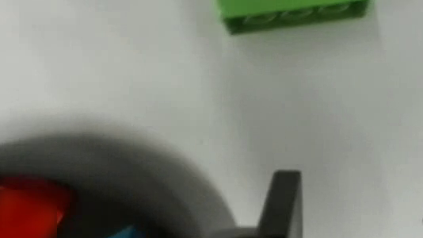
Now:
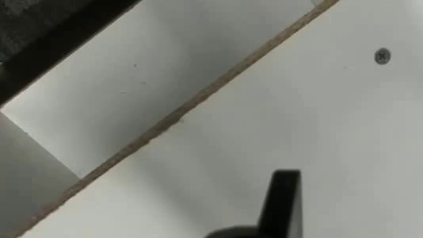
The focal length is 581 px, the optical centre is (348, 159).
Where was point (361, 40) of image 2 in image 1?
out of view
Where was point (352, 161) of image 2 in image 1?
out of view
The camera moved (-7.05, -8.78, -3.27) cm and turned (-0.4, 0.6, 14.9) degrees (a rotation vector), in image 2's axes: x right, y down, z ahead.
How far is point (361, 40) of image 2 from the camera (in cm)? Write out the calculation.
In image 1: out of view, so can't triangulate
Depth by eye: about 25.3 cm
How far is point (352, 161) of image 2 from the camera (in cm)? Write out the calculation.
In image 1: out of view, so can't triangulate
Depth by eye: about 27.8 cm
